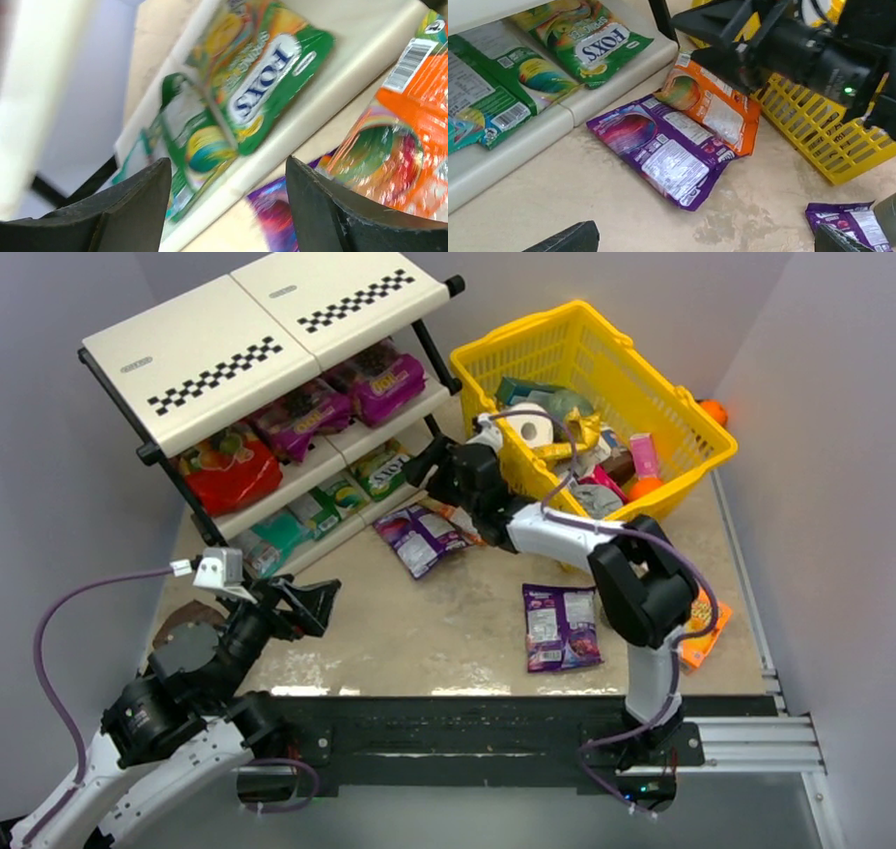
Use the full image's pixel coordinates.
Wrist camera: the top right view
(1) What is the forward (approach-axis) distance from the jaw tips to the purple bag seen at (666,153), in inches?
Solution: Approx. 9.4 in.
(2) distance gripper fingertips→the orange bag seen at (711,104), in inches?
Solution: Approx. 16.1 in.
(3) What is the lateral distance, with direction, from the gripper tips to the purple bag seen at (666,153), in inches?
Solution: 2.4 in left.
